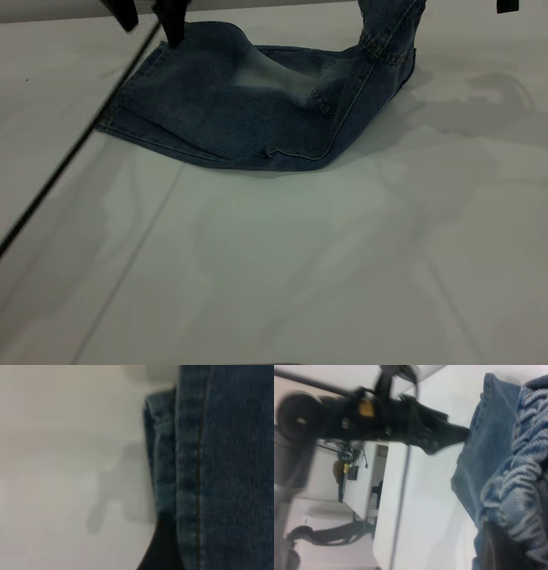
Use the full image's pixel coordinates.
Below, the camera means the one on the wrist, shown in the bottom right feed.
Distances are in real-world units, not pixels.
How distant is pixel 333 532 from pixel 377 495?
2.440ft

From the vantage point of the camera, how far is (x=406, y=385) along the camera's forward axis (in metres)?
0.88

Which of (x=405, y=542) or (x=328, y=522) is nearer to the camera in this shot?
(x=405, y=542)

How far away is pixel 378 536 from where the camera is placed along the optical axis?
0.97 m

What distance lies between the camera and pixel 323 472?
3.16 m

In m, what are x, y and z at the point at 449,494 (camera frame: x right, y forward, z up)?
(0.086, 0.559, -0.054)

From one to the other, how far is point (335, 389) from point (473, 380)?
0.62 metres

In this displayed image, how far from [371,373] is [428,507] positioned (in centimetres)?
46.2

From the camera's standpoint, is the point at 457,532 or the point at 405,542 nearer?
the point at 457,532

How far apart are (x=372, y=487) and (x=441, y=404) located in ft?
4.41

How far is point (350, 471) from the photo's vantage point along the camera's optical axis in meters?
2.55

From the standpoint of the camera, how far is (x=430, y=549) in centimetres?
59.5

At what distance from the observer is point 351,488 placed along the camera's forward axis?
8.075 ft

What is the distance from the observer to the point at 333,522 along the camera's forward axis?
3178 mm

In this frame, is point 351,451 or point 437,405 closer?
point 437,405

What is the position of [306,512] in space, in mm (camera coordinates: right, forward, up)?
(-1229, 3166, -523)

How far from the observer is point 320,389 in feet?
3.19
